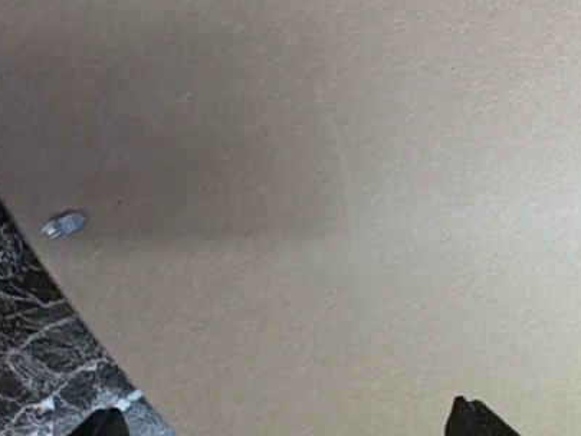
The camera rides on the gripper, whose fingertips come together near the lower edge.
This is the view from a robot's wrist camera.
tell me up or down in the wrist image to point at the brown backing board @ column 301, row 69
up
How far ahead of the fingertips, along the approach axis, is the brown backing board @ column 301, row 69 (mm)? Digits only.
127
